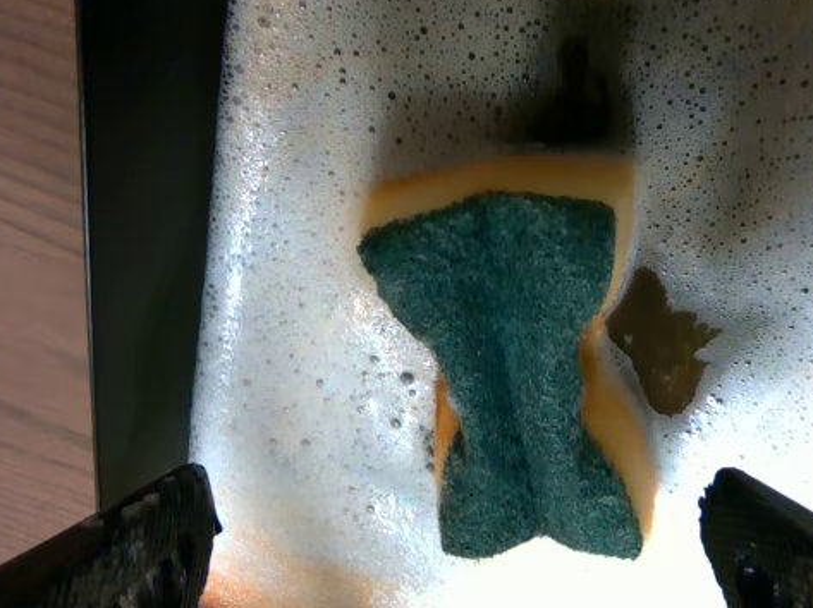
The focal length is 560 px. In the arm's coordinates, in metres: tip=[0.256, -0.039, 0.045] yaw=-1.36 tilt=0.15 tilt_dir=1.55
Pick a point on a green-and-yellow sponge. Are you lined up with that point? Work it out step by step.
Green-and-yellow sponge: at (525, 385)
Going straight down, the gripper lands at: (461, 449)
Gap right in the image ≈ 0.011 m
Gap up in the image ≈ 0.015 m
Image right, in the arm's axes = (cos(yaw), sin(yaw)) = (cos(-1.36), sin(-1.36)) = (0.209, -0.978)
Image up, in the arm's axes = (-sin(yaw), cos(yaw)) = (0.978, 0.209)
Move = gap right × image right + gap up × image up = 0.011 × (0.209, -0.978) + 0.015 × (0.978, 0.209) = (0.017, -0.008) m
Target = tip + move = (0.256, -0.039) + (0.017, -0.008) = (0.273, -0.047) m
Distance to move = √(0.017² + (-0.008)²) = 0.019 m
Lined up (within 0.02 m)? 0.019 < 0.02, so yes
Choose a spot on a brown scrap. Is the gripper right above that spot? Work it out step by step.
Brown scrap: at (659, 340)
Going straight down, the gripper lands at: (461, 449)
Gap right in the image ≈ 0.042 m
Gap up in the image ≈ 0.008 m
Image right, in the arm's axes = (cos(yaw), sin(yaw)) = (cos(-1.36), sin(-1.36)) = (0.209, -0.978)
Image up, in the arm's axes = (-sin(yaw), cos(yaw)) = (0.978, 0.209)
Move = gap right × image right + gap up × image up = 0.042 × (0.209, -0.978) + 0.008 × (0.978, 0.209) = (0.017, -0.039) m
Target = tip + move = (0.256, -0.039) + (0.017, -0.039) = (0.273, -0.078) m
Distance to move = √(0.017² + (-0.039)²) = 0.043 m
Lined up (within 0.02 m)? 0.043 ≥ 0.02, so no
